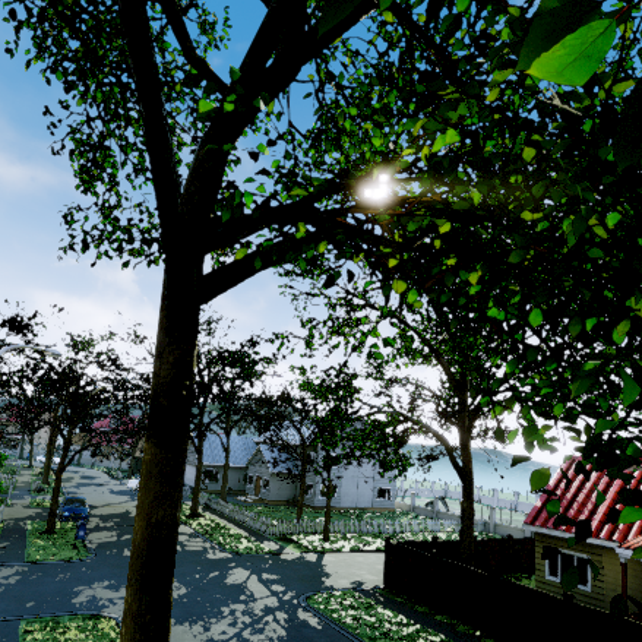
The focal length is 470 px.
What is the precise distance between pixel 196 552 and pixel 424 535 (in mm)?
19218

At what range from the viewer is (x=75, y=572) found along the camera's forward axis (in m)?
18.7

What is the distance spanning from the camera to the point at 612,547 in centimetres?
1846

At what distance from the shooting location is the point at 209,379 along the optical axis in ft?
119

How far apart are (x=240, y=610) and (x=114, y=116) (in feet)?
56.2

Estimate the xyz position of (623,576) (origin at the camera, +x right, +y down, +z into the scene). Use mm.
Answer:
(10257, 8764, 15507)

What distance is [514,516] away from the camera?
58.4 metres

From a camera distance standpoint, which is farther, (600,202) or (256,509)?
(256,509)

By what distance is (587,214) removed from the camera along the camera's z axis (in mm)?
3201

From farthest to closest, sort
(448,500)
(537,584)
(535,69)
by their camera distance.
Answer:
(448,500) > (537,584) > (535,69)

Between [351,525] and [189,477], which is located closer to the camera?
[351,525]

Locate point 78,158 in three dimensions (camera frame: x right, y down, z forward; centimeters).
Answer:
(-756, -493, 1480)

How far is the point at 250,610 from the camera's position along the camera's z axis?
16.2 meters

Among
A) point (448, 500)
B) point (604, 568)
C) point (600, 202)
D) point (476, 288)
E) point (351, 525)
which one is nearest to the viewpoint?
point (600, 202)

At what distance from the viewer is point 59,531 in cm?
2556

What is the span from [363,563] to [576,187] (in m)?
26.4

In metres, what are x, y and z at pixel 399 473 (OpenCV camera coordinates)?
(3.18, 6.27, 18.59)

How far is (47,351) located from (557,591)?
74.7 feet

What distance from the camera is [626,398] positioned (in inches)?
74.3

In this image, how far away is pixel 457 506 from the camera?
64128 mm

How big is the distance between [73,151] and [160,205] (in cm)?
1211

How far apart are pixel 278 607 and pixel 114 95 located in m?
17.2
